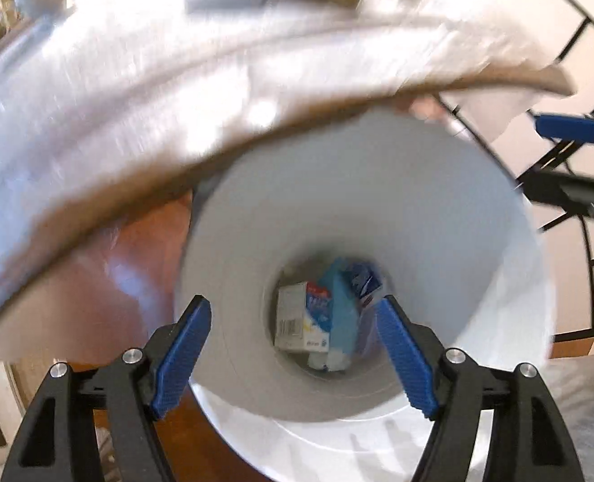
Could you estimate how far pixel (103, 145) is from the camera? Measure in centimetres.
8.2 centimetres.
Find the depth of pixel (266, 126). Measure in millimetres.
88 millimetres.
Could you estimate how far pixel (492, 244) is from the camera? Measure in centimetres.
20.0 centimetres.
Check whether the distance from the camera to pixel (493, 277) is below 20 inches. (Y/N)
Y.
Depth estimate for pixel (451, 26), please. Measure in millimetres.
136 millimetres.
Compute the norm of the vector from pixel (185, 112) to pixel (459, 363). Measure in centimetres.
12.2 centimetres.
